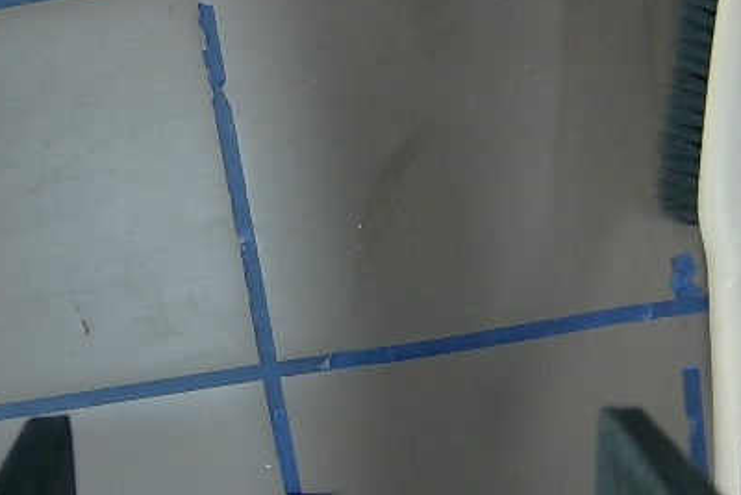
Input: how far ahead along the gripper direction is the brush at (x=738, y=238)
Give it in centimetres. Just the number.
Output: 26.5
Input: The brush at (x=738, y=238) on the left side of the tool?
Output: no
